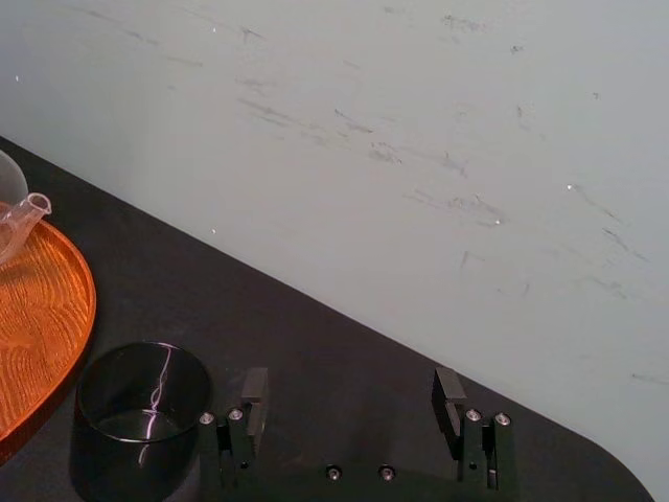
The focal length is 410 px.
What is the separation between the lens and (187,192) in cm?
45.2

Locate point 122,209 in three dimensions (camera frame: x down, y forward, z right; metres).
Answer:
(-0.054, 0.466, -0.244)

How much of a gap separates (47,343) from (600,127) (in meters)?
0.434

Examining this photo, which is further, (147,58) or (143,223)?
(143,223)

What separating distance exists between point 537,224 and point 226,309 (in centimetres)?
28.9

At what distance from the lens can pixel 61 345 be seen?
27.8 centimetres

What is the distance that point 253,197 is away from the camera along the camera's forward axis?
16.93 inches

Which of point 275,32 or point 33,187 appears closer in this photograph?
point 275,32

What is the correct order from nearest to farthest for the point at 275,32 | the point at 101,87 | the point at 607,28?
the point at 607,28, the point at 275,32, the point at 101,87

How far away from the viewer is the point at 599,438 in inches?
16.35

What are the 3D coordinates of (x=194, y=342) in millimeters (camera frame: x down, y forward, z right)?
(69, 330, -114)

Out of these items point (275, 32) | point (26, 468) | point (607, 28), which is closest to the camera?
point (26, 468)

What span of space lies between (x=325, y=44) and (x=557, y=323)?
0.331 m

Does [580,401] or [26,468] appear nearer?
[26,468]

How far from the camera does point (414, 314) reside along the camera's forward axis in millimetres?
424

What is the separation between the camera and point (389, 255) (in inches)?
16.11

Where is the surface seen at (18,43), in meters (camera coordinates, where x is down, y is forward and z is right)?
(-0.239, 0.457, -0.356)

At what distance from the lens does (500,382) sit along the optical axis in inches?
16.70

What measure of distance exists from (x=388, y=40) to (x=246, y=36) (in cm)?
13.3

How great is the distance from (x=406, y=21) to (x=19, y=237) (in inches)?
12.99

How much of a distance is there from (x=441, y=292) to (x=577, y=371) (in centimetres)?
15.1

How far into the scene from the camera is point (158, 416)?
10.27 inches

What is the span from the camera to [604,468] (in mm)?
383
